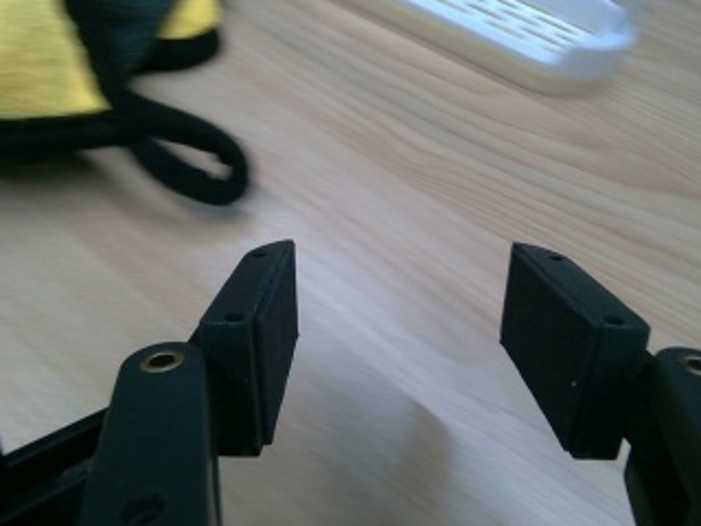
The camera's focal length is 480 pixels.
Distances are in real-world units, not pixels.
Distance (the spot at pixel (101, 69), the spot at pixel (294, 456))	13.1 centimetres
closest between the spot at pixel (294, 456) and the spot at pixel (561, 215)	the spot at pixel (294, 456)
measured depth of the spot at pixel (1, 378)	11.9 centimetres
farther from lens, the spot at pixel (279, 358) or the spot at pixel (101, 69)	the spot at pixel (101, 69)
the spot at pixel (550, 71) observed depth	21.1 centimetres
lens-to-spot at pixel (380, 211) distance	16.5 centimetres
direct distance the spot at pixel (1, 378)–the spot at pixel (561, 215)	17.9 centimetres
